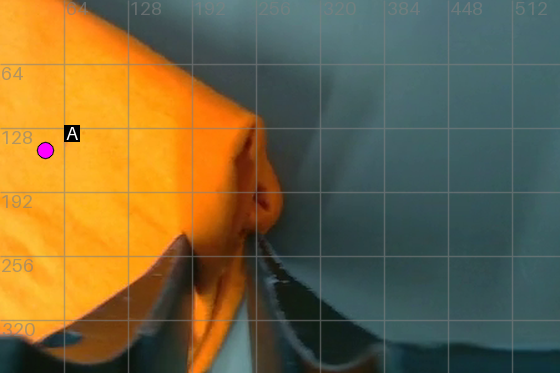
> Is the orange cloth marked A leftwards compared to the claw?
Yes.
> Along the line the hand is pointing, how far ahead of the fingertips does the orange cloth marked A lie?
Around 4.0 centimeters forward.
